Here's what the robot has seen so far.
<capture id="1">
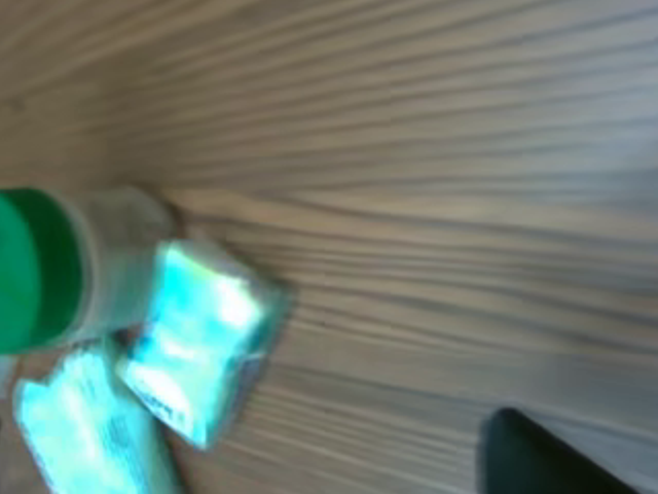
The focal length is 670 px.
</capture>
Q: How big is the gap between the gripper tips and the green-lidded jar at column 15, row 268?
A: 17.5 cm
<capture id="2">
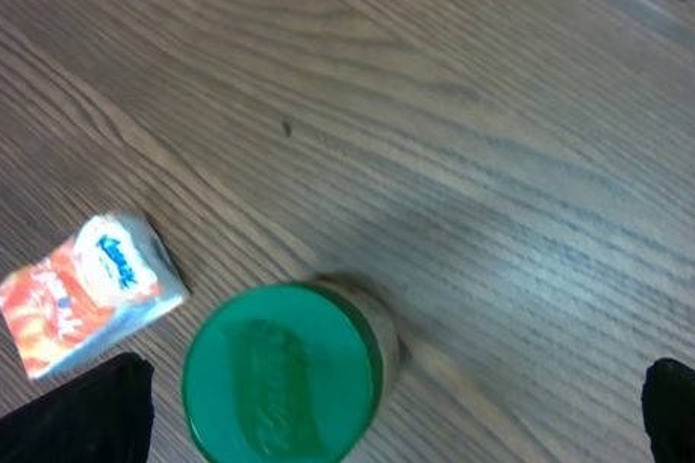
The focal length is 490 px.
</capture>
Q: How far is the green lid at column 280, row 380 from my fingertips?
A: 8.1 cm
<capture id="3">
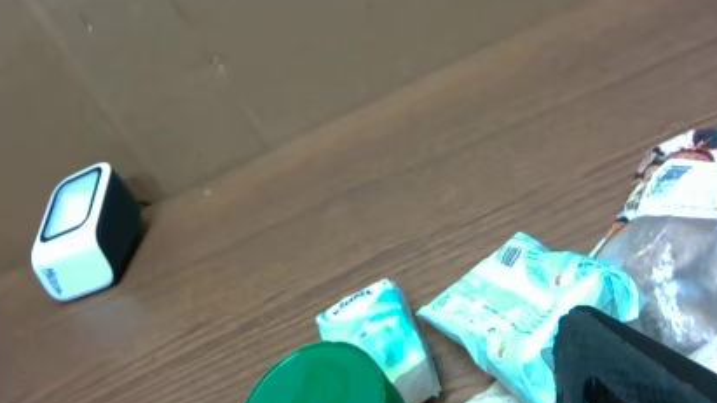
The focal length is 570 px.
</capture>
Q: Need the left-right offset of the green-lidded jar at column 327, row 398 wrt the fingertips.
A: 1.5 cm right
